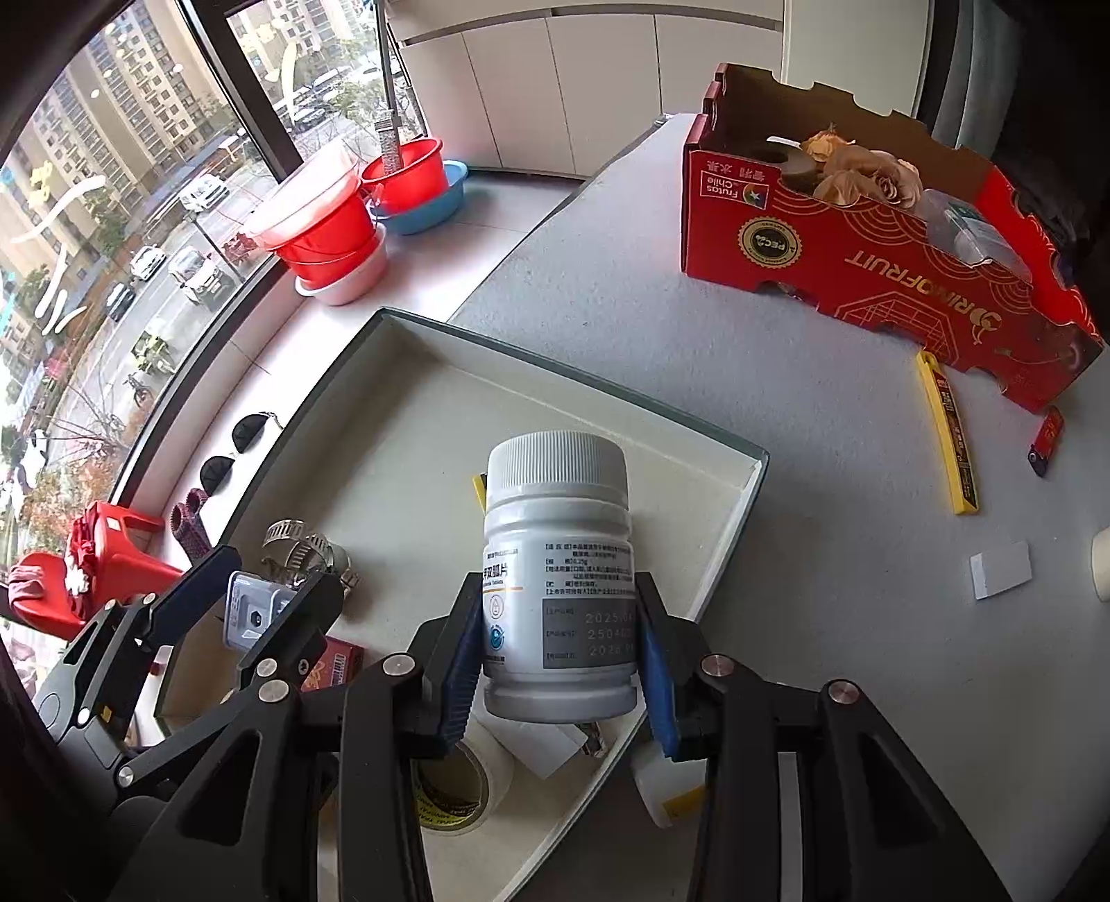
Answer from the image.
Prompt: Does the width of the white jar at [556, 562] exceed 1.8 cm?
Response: yep

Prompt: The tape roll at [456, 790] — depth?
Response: 13.7 cm

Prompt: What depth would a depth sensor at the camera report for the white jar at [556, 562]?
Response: 9.2 cm

